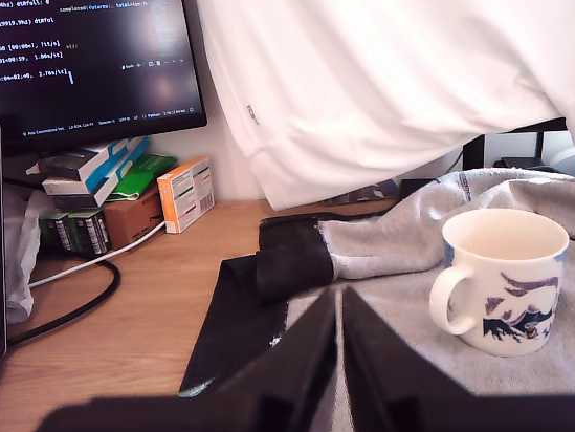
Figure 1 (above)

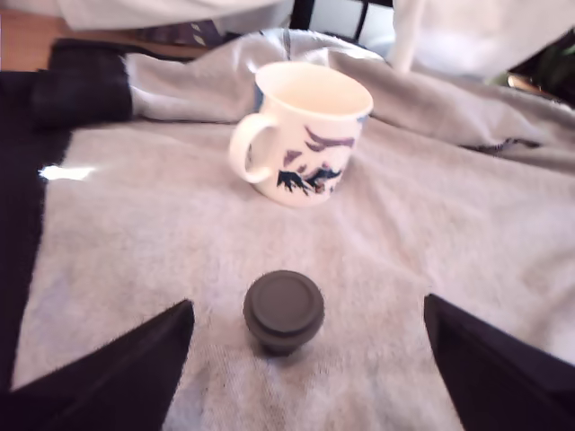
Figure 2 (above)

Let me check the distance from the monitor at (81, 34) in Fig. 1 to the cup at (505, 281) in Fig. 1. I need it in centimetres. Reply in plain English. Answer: Just about 46 cm.
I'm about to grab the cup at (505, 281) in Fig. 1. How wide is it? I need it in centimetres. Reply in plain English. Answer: I'd estimate 8 cm.
